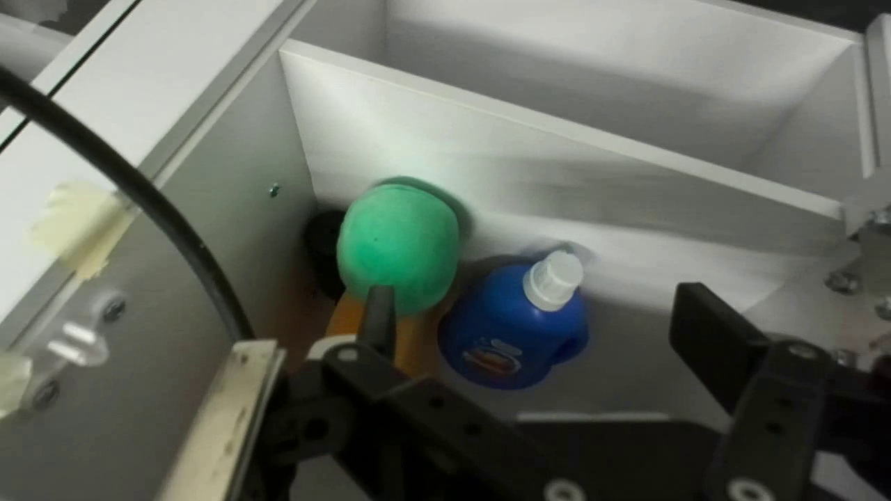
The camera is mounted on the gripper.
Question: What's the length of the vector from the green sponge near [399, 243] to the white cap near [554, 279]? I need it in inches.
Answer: About 3.0 in.

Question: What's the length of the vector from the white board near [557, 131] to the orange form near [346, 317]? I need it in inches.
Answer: About 5.9 in.

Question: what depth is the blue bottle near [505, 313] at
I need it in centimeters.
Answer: About 27.1 cm.

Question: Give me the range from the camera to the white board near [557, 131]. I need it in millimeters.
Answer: About 204 mm.

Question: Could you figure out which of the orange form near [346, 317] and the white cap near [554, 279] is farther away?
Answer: The orange form.

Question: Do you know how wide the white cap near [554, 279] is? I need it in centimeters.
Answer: About 2.4 cm.

